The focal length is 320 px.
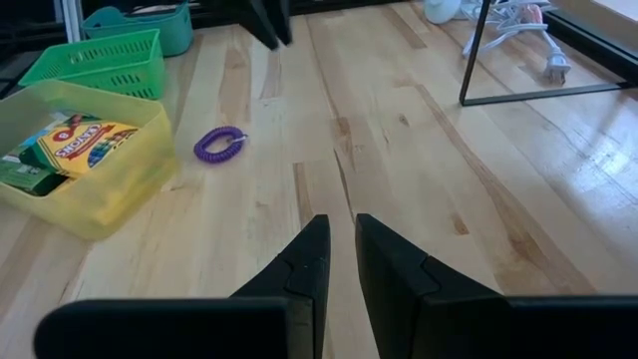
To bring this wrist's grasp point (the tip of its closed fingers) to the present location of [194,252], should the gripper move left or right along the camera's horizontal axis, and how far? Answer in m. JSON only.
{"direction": "left", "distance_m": 0.109}

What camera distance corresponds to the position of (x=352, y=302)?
22.4 centimetres

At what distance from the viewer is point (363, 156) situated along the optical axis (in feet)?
1.070

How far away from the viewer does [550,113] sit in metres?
0.351

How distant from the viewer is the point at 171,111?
413 mm

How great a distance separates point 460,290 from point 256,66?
1.560ft

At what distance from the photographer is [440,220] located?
26.5cm

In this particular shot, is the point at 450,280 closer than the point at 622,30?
Yes

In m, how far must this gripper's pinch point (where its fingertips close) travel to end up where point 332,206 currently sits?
0.175

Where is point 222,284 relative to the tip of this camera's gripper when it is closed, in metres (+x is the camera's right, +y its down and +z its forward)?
(-0.080, 0.060, 0.132)

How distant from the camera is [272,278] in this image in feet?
0.210

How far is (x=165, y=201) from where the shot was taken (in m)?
0.304

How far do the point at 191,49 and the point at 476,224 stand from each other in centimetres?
51.1

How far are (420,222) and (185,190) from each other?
0.709 ft

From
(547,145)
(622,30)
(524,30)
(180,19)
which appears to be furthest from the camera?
(180,19)

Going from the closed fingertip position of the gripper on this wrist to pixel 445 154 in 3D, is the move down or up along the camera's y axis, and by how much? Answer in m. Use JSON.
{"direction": "up", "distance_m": 0.043}

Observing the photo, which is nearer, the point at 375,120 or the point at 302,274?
the point at 302,274

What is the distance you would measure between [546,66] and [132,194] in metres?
0.493

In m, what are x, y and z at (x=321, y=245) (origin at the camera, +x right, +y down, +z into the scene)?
(0.001, 0.017, 0.081)

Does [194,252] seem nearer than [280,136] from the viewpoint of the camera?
Yes

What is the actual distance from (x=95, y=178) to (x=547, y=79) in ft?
1.624

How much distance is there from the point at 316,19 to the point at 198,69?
0.795 ft

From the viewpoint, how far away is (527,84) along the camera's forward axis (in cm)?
39.3

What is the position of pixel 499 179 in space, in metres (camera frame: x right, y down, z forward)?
(0.164, 0.001, 0.291)

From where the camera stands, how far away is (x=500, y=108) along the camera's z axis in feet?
1.194

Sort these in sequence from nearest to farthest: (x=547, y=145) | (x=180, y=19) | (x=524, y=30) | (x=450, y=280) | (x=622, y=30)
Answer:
(x=450, y=280)
(x=622, y=30)
(x=547, y=145)
(x=524, y=30)
(x=180, y=19)

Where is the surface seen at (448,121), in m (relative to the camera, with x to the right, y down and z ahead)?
(0.144, -0.063, 0.355)
